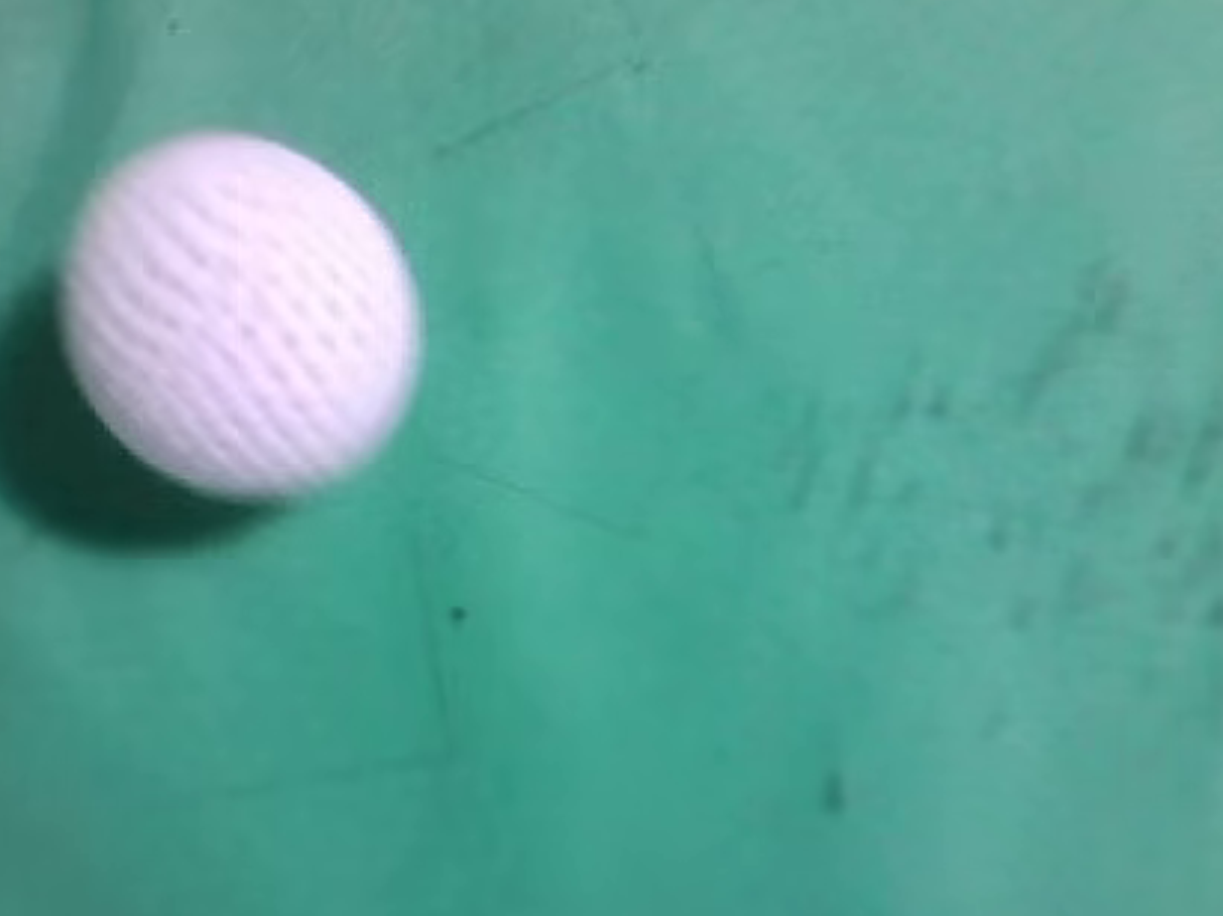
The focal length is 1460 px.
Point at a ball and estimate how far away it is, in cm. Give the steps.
Location: (242, 331)
Endpoints: (194, 485), (290, 151)
Span in the image = sqrt((290 - 194)^2 + (485 - 151)^2) = 348 px
Physical span ≈ 3.9 cm
Depth = focal length * physical span / span in the image = 1460 * 3.9 / 348 = 16.4 cm
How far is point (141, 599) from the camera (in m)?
0.20
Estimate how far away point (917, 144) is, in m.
0.19
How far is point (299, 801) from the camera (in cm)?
19.3
